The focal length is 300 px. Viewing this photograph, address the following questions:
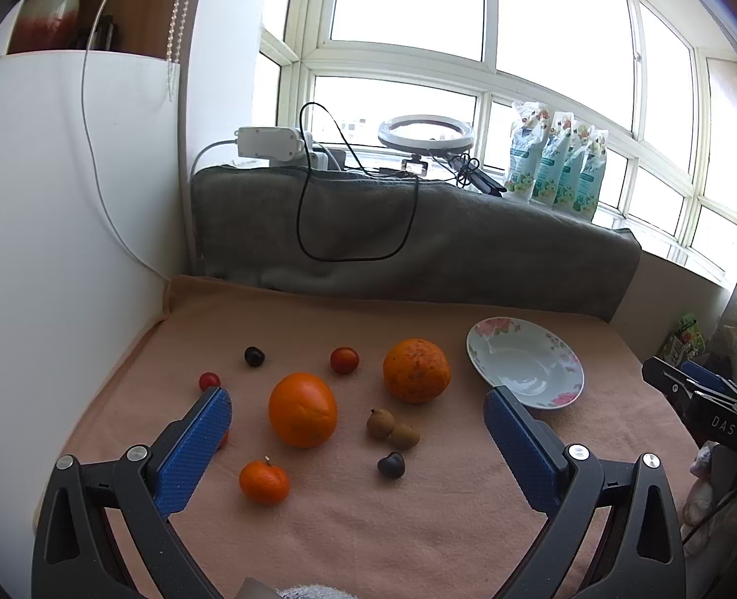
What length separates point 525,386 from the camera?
345 mm

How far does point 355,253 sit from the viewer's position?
43.1 centimetres

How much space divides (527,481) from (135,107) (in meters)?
0.47

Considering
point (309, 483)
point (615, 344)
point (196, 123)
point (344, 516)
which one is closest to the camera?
point (344, 516)

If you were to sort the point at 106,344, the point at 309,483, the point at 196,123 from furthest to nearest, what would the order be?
the point at 196,123, the point at 106,344, the point at 309,483

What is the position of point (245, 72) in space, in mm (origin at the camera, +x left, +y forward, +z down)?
(261, 475, -494)

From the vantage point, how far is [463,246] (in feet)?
1.37

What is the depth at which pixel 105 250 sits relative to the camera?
0.806 feet

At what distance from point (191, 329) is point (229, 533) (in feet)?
0.95

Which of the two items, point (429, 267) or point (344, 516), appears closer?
point (344, 516)

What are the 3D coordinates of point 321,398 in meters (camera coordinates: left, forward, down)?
(0.041, 0.253, 0.087)

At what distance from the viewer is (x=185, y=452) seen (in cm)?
6.8

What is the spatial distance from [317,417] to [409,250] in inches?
10.59

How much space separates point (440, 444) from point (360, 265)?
0.881 feet

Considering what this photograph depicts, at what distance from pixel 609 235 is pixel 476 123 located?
827 millimetres

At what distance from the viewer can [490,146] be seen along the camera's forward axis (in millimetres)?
1056

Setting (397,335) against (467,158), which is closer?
(397,335)

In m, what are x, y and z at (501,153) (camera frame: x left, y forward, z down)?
(-0.561, 1.068, -0.607)

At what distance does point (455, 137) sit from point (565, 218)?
35.8cm

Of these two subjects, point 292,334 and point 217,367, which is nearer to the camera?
point 217,367

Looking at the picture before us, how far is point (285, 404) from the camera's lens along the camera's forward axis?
9.52 inches

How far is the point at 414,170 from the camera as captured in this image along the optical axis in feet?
2.37

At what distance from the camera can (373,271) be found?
1.430ft
